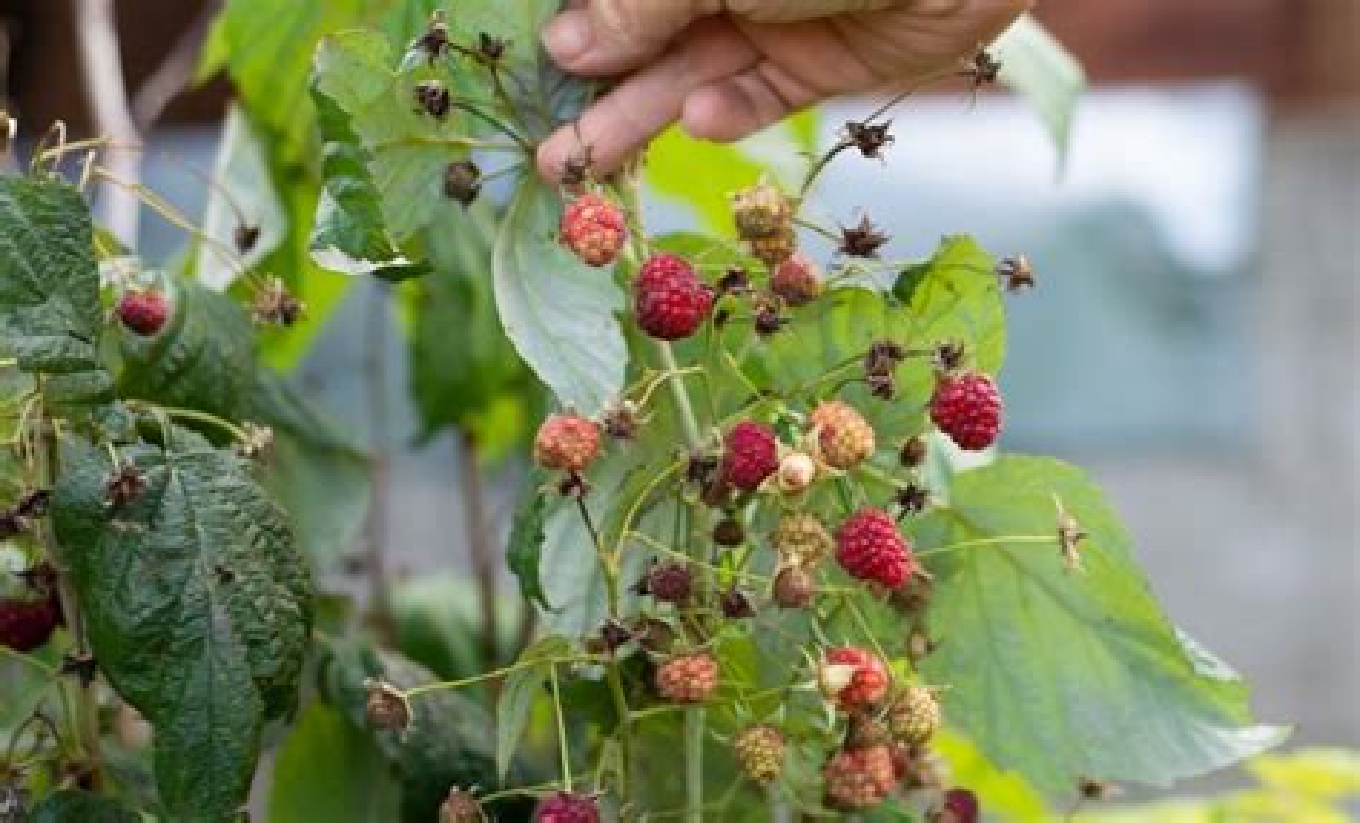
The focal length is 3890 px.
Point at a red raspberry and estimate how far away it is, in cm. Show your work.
Position in the image: (669, 299)
Edge pixels: (655, 256), (684, 336)
Span in pixels = sqrt((684 - 655)^2 + (336 - 256)^2) = 85 px
Actual span: about 1.8 cm
Distance from the camera = focal length * actual span / span in pixels = 3890 * 1.8 / 85 = 82.4 cm
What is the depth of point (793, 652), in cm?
87.0
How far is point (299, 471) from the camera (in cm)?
107.5
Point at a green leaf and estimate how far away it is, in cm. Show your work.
Position in the image: (1068, 643)
Edge pixels: (951, 488), (1189, 775)
Span in pixels = sqrt((1189 - 951)^2 + (775 - 488)^2) = 373 px
Actual span: about 9.0 cm
Distance from the camera = focal length * actual span / span in pixels = 3890 * 9.0 / 373 = 93.9 cm
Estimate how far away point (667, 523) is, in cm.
86.8
